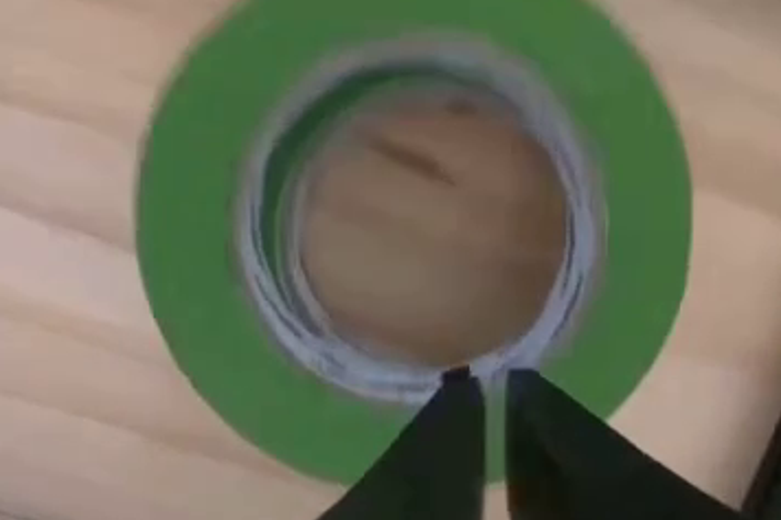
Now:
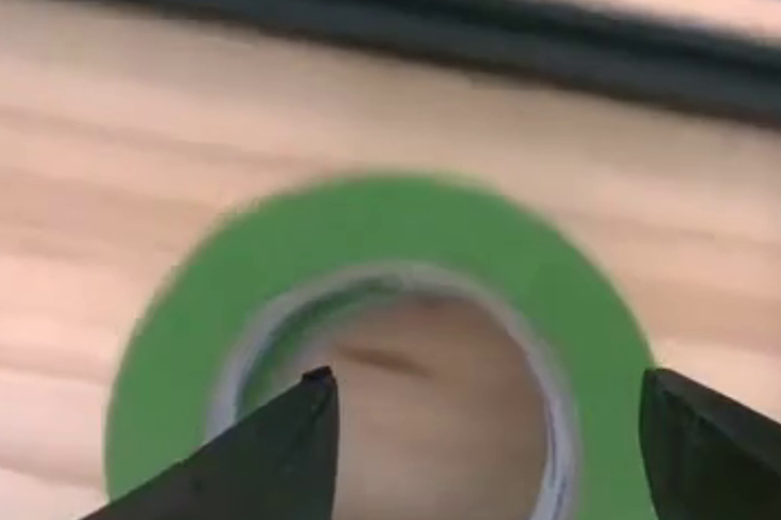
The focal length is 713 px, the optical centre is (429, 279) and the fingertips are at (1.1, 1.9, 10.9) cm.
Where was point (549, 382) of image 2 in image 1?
[585, 188]
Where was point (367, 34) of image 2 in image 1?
out of view
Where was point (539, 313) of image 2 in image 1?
[591, 115]
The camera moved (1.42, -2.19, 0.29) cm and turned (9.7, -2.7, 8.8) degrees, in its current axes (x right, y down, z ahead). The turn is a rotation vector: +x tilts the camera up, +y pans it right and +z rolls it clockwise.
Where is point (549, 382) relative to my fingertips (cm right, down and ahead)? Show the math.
Match in image 1: (585, 188)
Lens distortion: small
With the camera's turn undone = (585, 188) rotated by (-9.7, 2.7, -8.8) degrees = (612, 283)
Parallax in y = 283 − 382 = -99 px
Pixels from centre = 283 − 279 = 4 px
Depth = (focal length × move down − pixels from centre × move ahead) ÷ parallax = (713 × (-2.19) − 4 × 0.29) ÷ (-99) = (-1561.47 − 1.16) ÷ (-99) = -1562.63 ÷ (-99) = 15.8 cm
Right of the camera = (x − centre x) × depth ÷ focal length = (549 − 429) × 15.8 ÷ 713 = 2.7 cm
Down from the camera = (y − centre y) × depth ÷ focal length = (382 − 279) × 15.8 ÷ 713 = 2.3 cm
From the fingertips = (right, down, depth) − fingertips = (2.7, 2.3, 15.8) − (1.1, 1.9, 10.9) = (1.6, 0.4, 4.9) cm
Is that point where the fingertips would close? no
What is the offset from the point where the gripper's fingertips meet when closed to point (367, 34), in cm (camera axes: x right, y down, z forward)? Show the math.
Match in image 1: out of view, so can't triangulate
Estimated depth ≈ 18.6 cm
Right of the camera = (x − centre x) × depth ÷ focal length = (367 − 429) × 18.6 ÷ 713 = -1.6 cm
Down from the camera = (y − centre y) × depth ÷ focal length = (34 − 279) × 18.6 ÷ 713 = -6.4 cm
From the fingertips = (right, down, depth) − fingertips = (-1.6, -6.4, 18.6) − (1.1, 1.9, 10.9) = (-2.7, -8.3, 7.7) cm
Is that point where the fingertips would close? no
